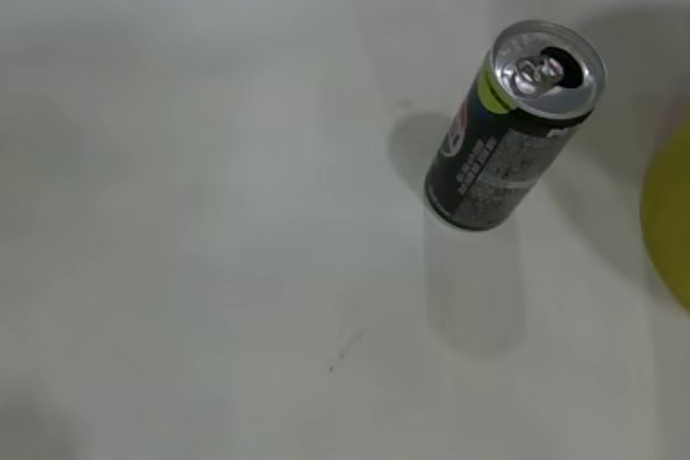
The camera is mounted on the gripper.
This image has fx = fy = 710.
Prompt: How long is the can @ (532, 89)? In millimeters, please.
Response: 109

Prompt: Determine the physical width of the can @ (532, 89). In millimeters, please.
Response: 48

